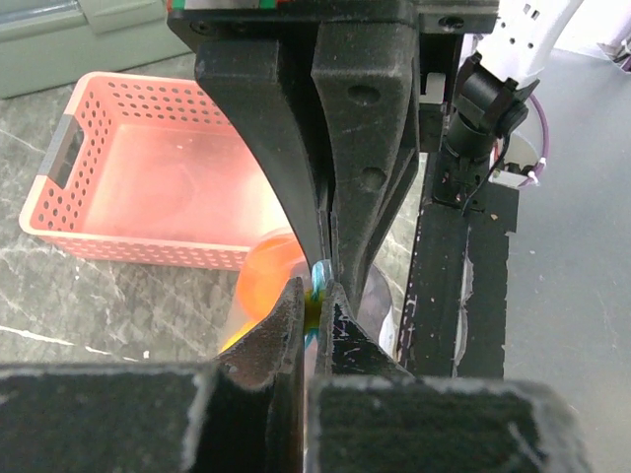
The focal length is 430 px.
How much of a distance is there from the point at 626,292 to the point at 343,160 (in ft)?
1.752

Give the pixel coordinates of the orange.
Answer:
(265, 276)

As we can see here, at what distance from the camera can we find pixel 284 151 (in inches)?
4.86

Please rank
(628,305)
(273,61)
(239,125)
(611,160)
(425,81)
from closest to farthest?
(273,61), (239,125), (425,81), (628,305), (611,160)

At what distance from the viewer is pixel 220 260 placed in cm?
45.6

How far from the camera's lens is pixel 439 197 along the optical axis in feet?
1.761

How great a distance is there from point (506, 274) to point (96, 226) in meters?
0.487

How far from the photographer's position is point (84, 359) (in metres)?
0.444

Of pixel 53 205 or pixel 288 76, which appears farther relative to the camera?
pixel 53 205

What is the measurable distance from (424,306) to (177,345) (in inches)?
10.71

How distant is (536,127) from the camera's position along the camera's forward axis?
0.600m

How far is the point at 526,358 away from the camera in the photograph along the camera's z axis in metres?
0.455

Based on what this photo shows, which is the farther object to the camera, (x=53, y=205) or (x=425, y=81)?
(x=53, y=205)

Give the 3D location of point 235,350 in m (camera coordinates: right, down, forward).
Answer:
(-0.016, 0.023, 0.087)

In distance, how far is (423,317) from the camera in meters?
0.474

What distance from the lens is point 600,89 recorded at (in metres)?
0.643

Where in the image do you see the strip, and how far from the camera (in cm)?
(318, 278), 14.8 cm

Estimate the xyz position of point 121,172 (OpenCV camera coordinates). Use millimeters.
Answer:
(-240, -79, 541)

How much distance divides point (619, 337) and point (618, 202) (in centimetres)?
19.1
